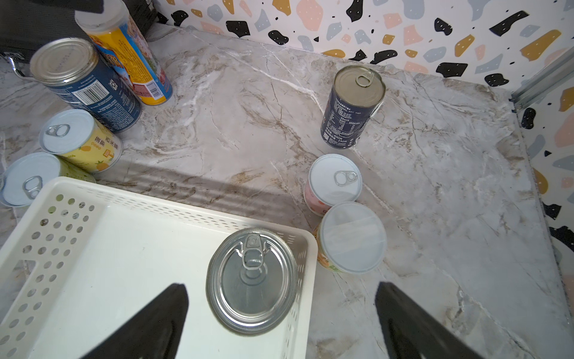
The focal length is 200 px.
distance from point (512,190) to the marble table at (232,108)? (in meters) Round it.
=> 0.52 m
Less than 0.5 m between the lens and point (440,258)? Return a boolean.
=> True
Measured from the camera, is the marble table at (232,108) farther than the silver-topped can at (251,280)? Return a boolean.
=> True
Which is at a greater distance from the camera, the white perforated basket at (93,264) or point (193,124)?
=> Point (193,124)
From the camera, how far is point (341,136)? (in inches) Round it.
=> 13 in
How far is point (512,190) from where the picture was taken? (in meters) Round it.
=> 0.35 m
